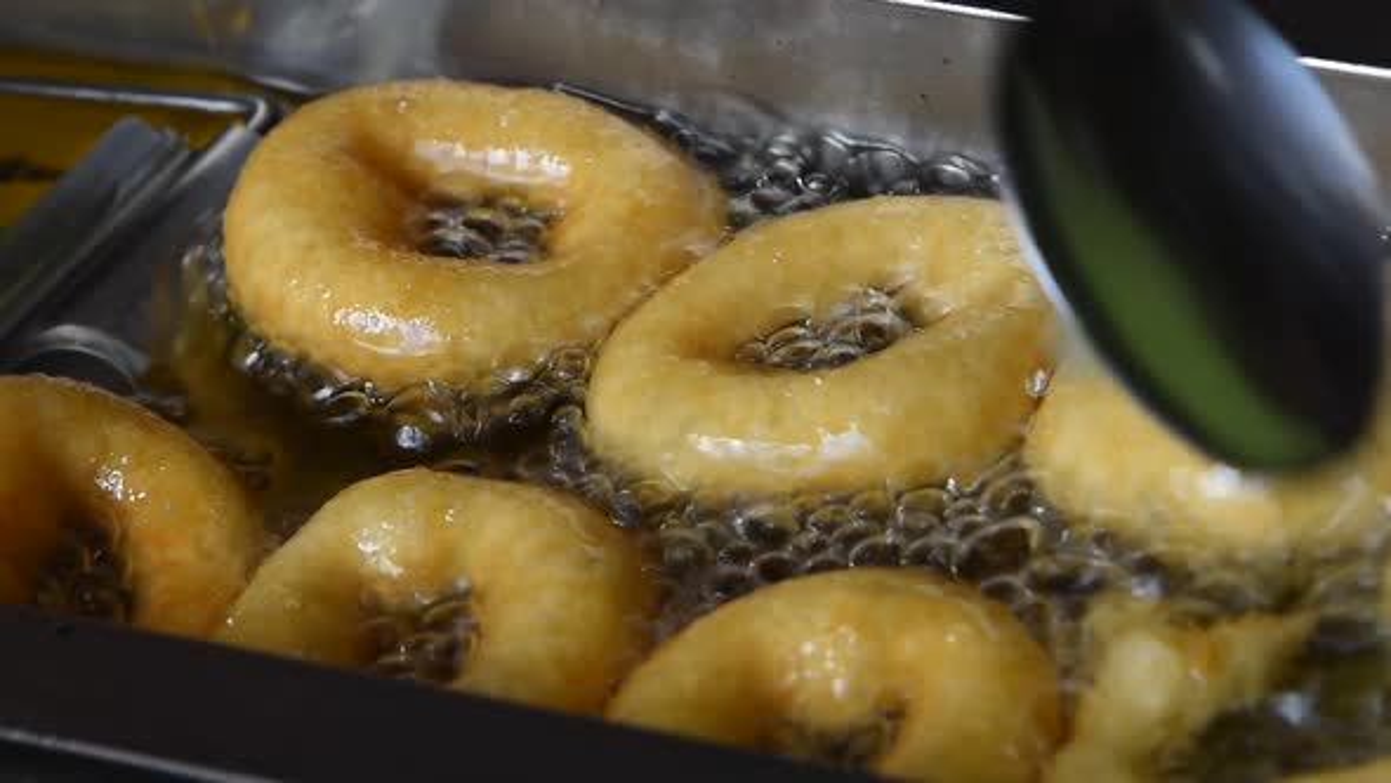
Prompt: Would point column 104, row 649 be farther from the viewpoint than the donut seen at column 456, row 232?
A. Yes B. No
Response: B.

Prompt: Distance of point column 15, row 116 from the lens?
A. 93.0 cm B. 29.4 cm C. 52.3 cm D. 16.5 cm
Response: C.

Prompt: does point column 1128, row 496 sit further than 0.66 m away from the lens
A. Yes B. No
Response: B.

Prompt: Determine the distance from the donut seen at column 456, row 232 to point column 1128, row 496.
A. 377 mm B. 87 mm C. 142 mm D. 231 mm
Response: C.

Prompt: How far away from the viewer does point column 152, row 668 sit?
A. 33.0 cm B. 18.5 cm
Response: A.

